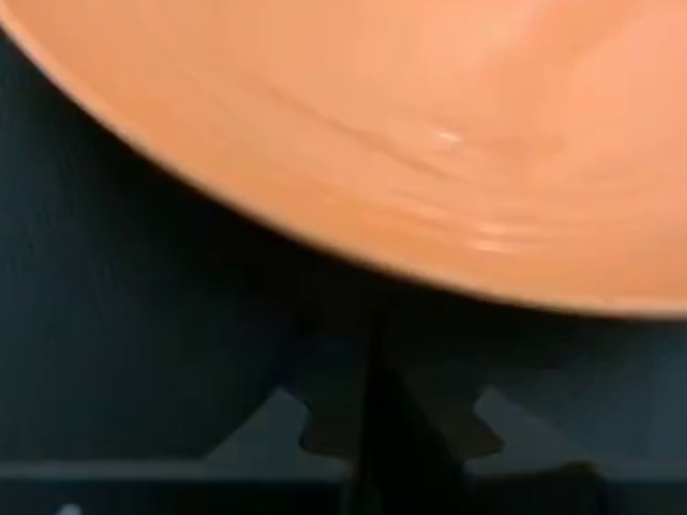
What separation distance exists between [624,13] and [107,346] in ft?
0.460

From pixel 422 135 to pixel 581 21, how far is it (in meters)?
0.054

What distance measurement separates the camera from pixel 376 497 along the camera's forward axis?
0.104 meters

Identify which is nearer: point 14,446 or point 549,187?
point 14,446

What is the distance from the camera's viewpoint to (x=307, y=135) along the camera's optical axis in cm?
12.3

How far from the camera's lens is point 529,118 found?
0.443 feet

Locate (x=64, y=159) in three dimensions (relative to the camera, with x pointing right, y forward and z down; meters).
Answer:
(-0.056, 0.118, -0.020)

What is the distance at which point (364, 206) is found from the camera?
11.5 centimetres

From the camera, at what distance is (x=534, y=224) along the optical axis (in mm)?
123

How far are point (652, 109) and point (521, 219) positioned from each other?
4.6 centimetres

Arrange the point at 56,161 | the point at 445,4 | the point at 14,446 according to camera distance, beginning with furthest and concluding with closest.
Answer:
1. the point at 445,4
2. the point at 56,161
3. the point at 14,446

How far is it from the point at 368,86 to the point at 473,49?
2.8cm

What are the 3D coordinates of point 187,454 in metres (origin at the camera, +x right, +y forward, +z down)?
(-0.026, 0.103, 0.033)

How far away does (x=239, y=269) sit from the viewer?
0.117 meters

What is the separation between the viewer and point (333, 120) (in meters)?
0.127

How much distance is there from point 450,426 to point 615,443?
0.067m

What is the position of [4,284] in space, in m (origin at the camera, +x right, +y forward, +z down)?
(-0.062, 0.107, 0.005)

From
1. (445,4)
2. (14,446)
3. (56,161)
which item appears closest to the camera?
(14,446)

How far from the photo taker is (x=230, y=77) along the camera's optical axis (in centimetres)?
12.5

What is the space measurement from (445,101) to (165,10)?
6.3 centimetres

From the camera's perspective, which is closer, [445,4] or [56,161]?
[56,161]

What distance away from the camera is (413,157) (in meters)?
0.126

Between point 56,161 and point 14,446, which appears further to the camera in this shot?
point 56,161
